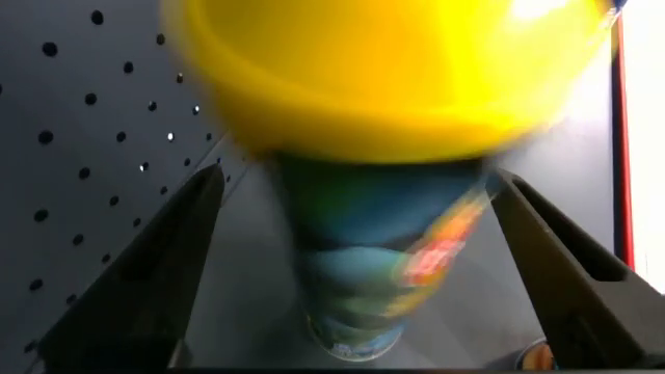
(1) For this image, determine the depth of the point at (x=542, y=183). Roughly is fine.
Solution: about 10 inches
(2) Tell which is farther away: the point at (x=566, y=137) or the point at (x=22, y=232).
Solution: the point at (x=566, y=137)
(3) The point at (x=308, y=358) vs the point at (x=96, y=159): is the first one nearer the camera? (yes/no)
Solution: no
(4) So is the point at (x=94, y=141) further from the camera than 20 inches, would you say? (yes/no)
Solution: no
